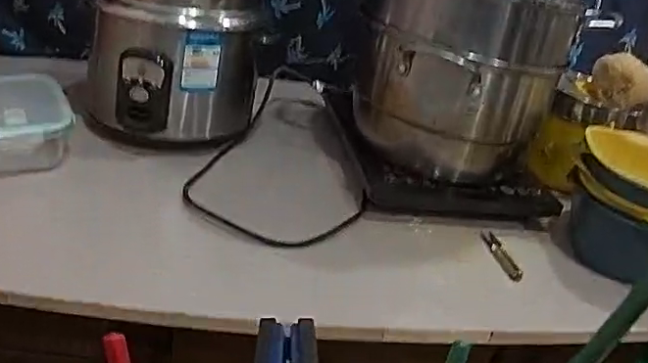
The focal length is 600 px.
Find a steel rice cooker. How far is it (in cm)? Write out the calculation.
Location: (179, 58)
Edge pixels: (92, 35), (256, 52)
Span in the image = sqrt((256 - 92)^2 + (52 - 35)^2) = 165 px
Real span ≈ 22.0 cm
Depth = focal length * real span / span in the image = 600 * 22.0 / 165 = 80.0 cm
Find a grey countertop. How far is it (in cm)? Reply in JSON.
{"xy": [109, 242], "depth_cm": 60.7}
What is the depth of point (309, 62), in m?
1.102
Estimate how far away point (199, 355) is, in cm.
68.8
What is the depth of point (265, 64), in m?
1.097
